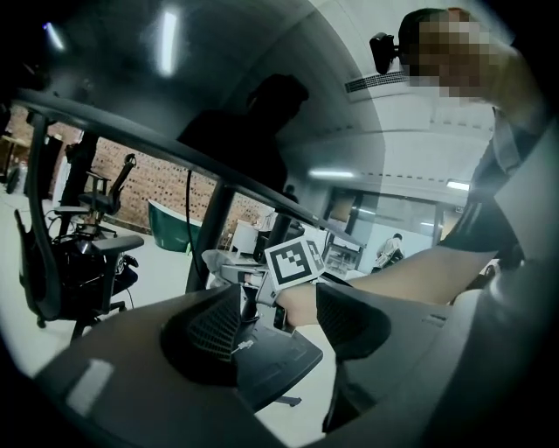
Q: What's the depth to the spot at (288, 318)? Report lengths in mm.
A: approximately 185 mm
Q: What's the depth to the spot at (374, 142)? Report lengths in mm.
A: approximately 478 mm
Q: What's the depth to the spot at (305, 261)? Report lengths in mm.
A: approximately 180 mm
Q: What's the depth to the spot at (356, 174)? Report lengths in mm.
A: approximately 378 mm
